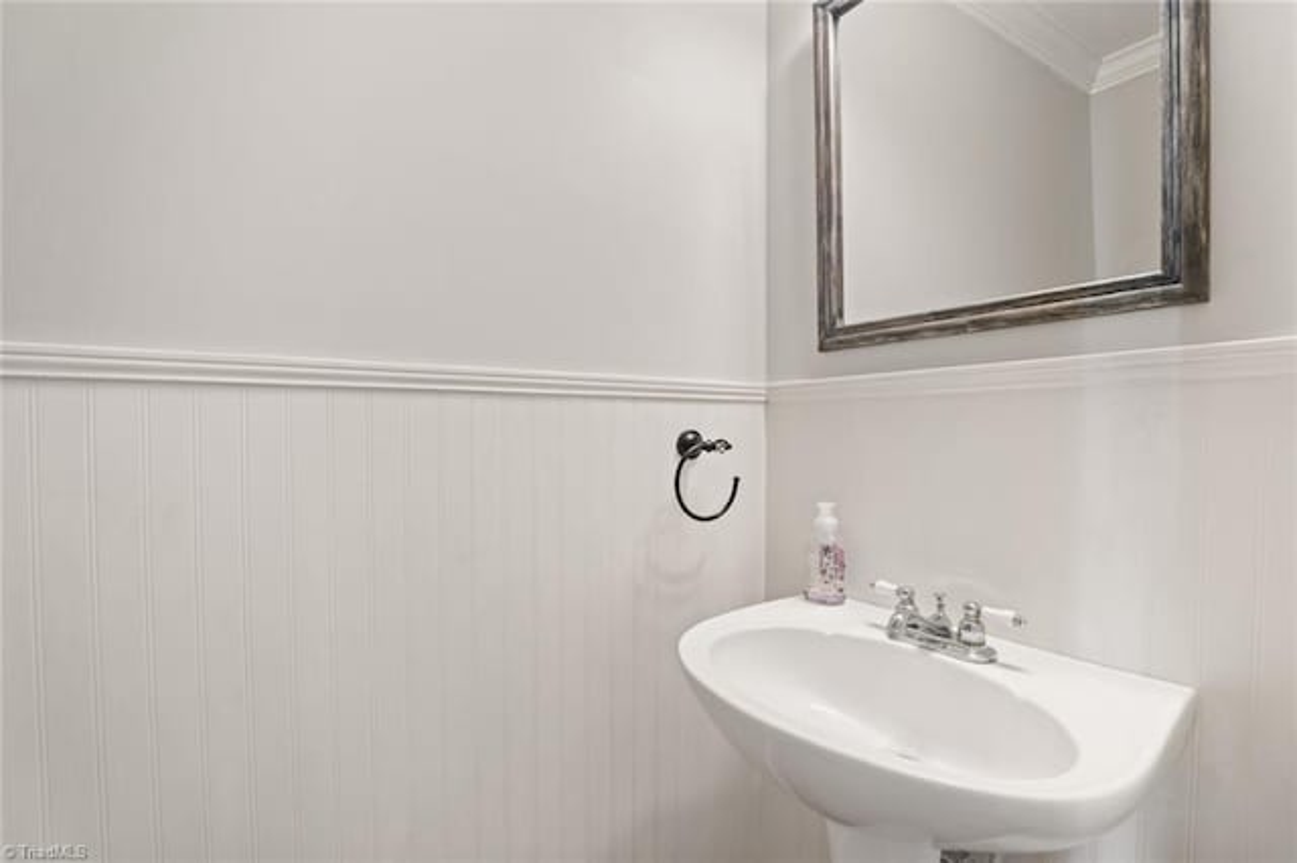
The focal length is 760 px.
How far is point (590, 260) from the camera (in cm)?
127.7
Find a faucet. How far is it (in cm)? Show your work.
Position in the image: (943, 626)
Edges: (870, 586), (1024, 624)
Span in the image = √((1024 − 870)² + (624 − 586)²) = 159 px
True span ≈ 22.2 cm
Distance from the camera = focal length × true span / span in the image = 760 × 22.2 / 159 = 106.1 cm
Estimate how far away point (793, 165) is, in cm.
142.3
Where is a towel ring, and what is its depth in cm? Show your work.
Position in the image: (692, 452)
Edges: (692, 430), (708, 519)
Span in the image = √((708 − 692)² + (519 − 430)²) = 90 px
True span ≈ 16.1 cm
Distance from the camera = focal length × true span / span in the image = 760 × 16.1 / 90 = 136.0 cm
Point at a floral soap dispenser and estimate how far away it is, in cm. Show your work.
Position in the image: (827, 560)
Edges: (825, 503), (827, 604)
Span in the image = √((827 − 825)² + (604 − 503)²) = 101 px
True span ≈ 17.1 cm
Distance from the camera = focal length × true span / span in the image = 760 × 17.1 / 101 = 128.7 cm
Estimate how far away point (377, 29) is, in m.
1.109
